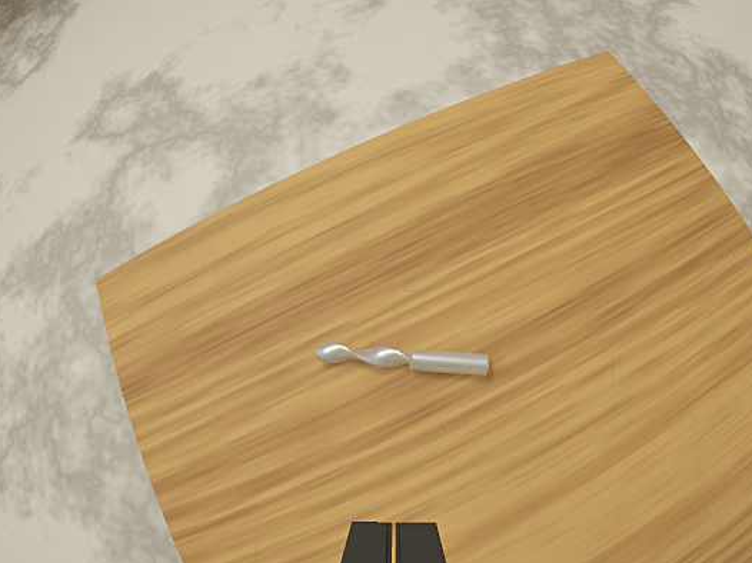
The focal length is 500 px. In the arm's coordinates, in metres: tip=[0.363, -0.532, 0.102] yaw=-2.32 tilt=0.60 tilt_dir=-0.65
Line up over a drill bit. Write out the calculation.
Drill bit: pixel (412, 359)
Spot straight below the gripper: (412, 500)
Gap right in the picture ≈ -0.001 m
Gap up in the picture ≈ 0.057 m
Picture right, in the arm's axes = (cos(yaw), sin(yaw)) = (cos(-2.32), sin(-2.32)) = (-0.681, -0.732)
Picture up, in the arm's axes = (-sin(yaw), cos(yaw)) = (0.732, -0.681)
Move = gap right * picture right + gap up * picture up = -0.001 * (-0.681, -0.732) + 0.057 * (0.732, -0.681) = (0.042, -0.038) m
Target = tip + move = (0.363, -0.532) + (0.042, -0.038) = (0.405, -0.570) m
Distance to move = sqrt(0.042^2 + (-0.038)^2) = 0.057 m
Already lined up (within 0.02 m)? 0.057 >= 0.02, so no
